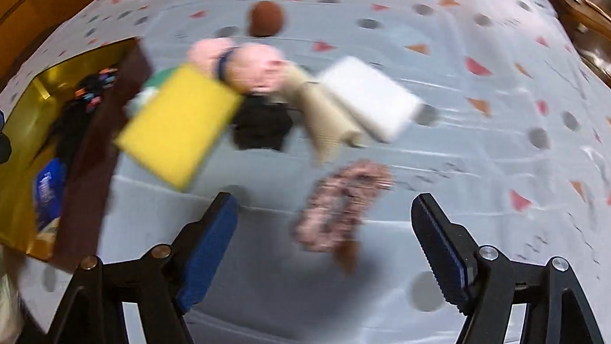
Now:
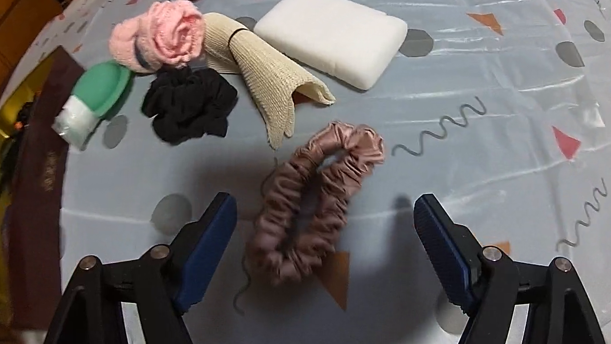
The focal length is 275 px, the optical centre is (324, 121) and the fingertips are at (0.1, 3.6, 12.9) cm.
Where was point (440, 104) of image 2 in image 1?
[433, 160]
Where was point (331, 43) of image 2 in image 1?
[370, 106]
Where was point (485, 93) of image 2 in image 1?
[466, 158]
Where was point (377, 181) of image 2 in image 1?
[385, 201]
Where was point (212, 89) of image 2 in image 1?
[282, 119]
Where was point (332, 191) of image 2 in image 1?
[357, 201]
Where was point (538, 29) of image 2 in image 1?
[519, 117]
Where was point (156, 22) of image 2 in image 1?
[247, 58]
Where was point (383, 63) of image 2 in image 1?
[402, 127]
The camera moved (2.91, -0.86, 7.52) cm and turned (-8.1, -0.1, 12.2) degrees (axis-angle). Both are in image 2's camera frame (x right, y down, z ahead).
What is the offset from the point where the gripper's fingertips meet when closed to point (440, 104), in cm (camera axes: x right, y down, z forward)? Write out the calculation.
Match in image 1: (433, 160)
Lens distortion: small
With the camera's turn undone = (433, 160) rotated by (8.1, 0.1, -12.2) degrees = (435, 97)
Parallax in y = 97 − 104 = -7 px, too small to triangulate
Depth ≈ 15.6 cm
Right of the camera ≈ 7.1 cm
Down from the camera ≈ -1.0 cm
Offset = (right, down, depth) − fingertips = (7.1, -1.0, 15.6) − (0.1, 3.6, 12.9) = (7.0, -4.6, 2.7) cm
Between the fingers? no
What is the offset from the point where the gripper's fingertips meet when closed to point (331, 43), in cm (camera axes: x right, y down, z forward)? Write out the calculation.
Match in image 1: (370, 106)
Lens distortion: small
With the camera's turn undone = (370, 106) rotated by (8.1, 0.1, -12.2) degrees = (363, 57)
Parallax in x = 363 − 331 = 32 px
Pixels from centre = 363 − 324 = 39 px
Depth = (focal length × move right − pixels from centre × move ahead) / parallax = (275 × 2.91 − 39 × 7.52) / 32 = (800.25 − 293.28) / 32 = 506.97 / 32 = 15.8 cm
Right of the camera ≈ 0.5 cm
Down from the camera ≈ -4.6 cm
Offset = (right, down, depth) − fingertips = (0.5, -4.6, 15.8) − (0.1, 3.6, 12.9) = (0.4, -8.2, 2.9) cm
Between the fingers? no
